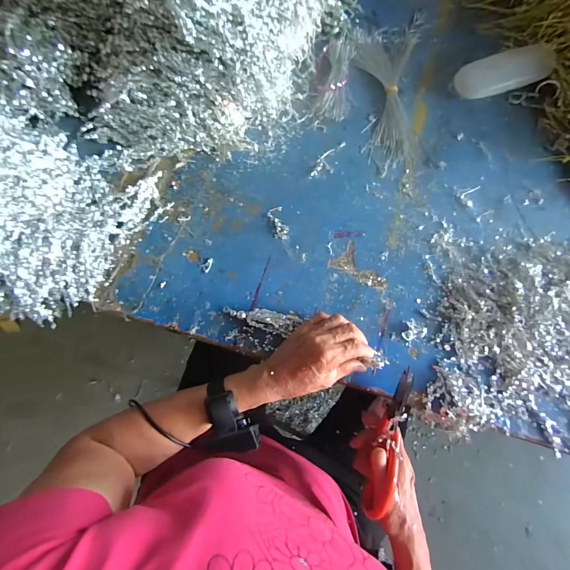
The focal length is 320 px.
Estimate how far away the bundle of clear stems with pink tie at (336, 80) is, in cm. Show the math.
Edge pixels: (344, 35), (328, 118)
Real span ≈ 14.1 cm
Span in pixels = sqrt((344 - 328)^2 + (118 - 35)^2) = 85 px
Depth = focal length * real span / span in pixels = 320 * 14.1 / 85 = 53.1 cm
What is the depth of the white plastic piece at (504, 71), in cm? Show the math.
Edge pixels: (454, 88), (555, 55)
Real span ≈ 17.5 cm
Span in pixels = sqrt((555 - 454)^2 + (88 - 55)^2) = 106 px
Depth = focal length * real span / span in pixels = 320 * 17.5 / 106 = 52.8 cm
